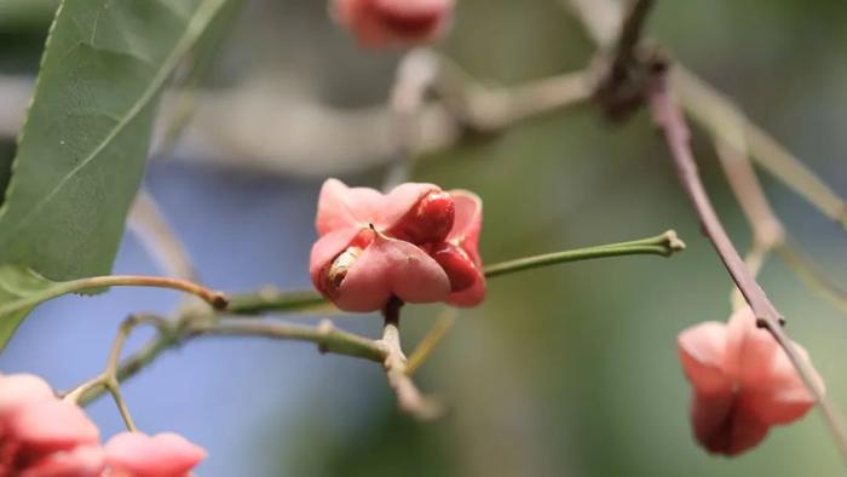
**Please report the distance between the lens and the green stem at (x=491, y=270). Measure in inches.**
5.1 inches.

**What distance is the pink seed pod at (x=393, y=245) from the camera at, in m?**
0.126 meters.

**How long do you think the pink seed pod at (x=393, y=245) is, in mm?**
11 millimeters.

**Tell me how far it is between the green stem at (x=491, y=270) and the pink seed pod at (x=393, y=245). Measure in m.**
0.008 meters.

